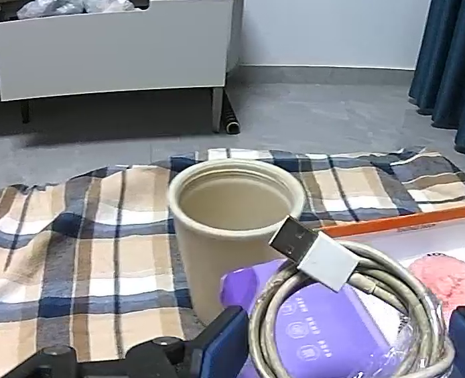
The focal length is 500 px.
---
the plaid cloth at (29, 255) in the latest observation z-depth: 0.40 metres.
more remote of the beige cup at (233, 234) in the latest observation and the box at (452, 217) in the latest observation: The box.
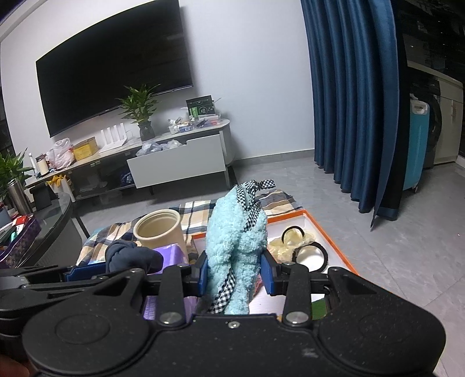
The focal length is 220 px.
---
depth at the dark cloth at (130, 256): 0.17 metres.
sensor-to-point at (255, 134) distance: 1.67 metres.
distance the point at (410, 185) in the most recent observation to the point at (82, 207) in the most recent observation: 2.53 metres.
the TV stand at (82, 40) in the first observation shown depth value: 1.14 metres.
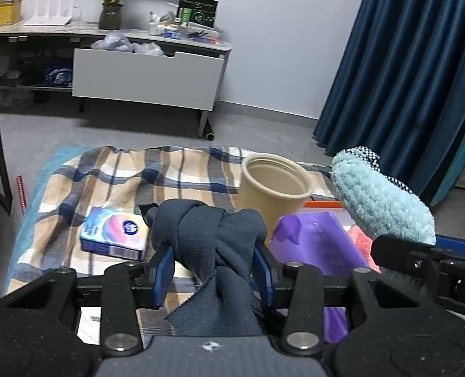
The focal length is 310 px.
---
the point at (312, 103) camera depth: 1.89 metres.
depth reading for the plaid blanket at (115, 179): 0.43 metres.
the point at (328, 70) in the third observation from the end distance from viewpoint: 1.78 metres.
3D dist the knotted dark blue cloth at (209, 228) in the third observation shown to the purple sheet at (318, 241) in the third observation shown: 0.17 metres.
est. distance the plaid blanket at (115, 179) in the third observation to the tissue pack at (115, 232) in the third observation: 0.14 metres.
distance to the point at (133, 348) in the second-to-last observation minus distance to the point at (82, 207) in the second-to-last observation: -1.57 metres.
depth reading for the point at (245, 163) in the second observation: 1.79 metres.
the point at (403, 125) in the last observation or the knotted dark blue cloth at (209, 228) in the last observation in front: The knotted dark blue cloth at (209, 228) in the last observation.
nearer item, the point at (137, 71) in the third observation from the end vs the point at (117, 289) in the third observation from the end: The point at (117, 289) in the third observation from the end.
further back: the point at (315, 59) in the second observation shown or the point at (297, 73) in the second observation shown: The point at (297, 73) in the second observation shown.
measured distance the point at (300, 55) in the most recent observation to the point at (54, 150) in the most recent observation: 1.42 metres.
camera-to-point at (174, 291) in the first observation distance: 0.39 metres.
